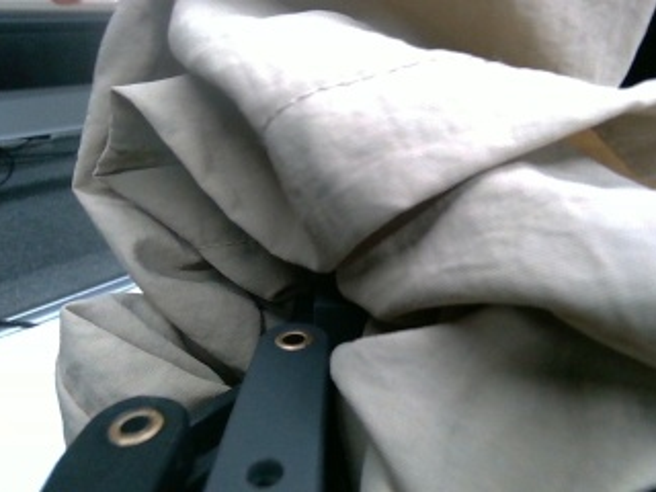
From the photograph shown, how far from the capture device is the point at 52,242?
146.4 centimetres

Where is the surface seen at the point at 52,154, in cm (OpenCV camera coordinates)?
(-110.6, -36.7, 183.0)

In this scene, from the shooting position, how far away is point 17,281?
1.323 m

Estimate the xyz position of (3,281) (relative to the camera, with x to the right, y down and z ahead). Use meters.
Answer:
(-0.933, 0.103, 1.316)

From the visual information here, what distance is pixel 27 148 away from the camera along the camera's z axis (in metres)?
1.831

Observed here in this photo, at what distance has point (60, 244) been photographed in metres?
1.459

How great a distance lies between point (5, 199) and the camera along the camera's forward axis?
158.3cm

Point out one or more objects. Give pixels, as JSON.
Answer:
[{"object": "garment", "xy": [488, 234]}]

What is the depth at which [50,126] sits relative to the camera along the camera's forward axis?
1.514 metres

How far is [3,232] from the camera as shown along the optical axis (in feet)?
4.792

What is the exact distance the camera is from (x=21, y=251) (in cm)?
141.3
